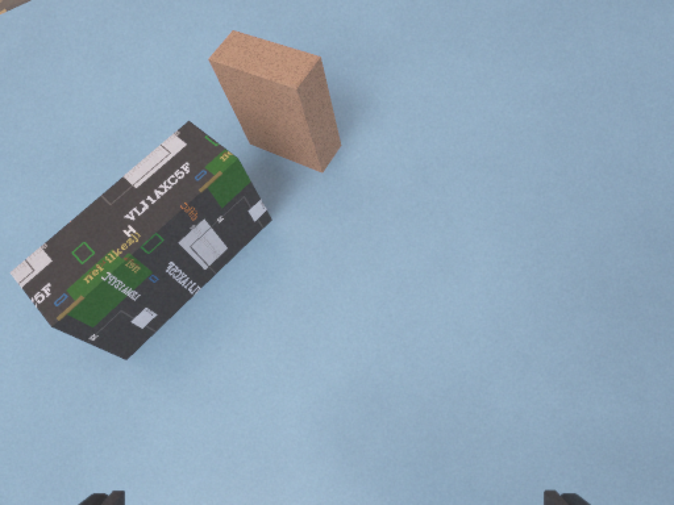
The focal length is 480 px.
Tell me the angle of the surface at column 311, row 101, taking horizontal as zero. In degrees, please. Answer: 90
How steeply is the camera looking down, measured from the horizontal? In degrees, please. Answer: 62
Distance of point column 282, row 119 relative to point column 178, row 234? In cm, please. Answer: 6.8
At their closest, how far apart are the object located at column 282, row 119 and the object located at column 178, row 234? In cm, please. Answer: 2.6
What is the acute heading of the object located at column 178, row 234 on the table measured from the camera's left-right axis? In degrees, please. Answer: 47
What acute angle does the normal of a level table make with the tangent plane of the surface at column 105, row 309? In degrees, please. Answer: 0
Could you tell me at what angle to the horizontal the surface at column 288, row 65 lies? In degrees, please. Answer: 0
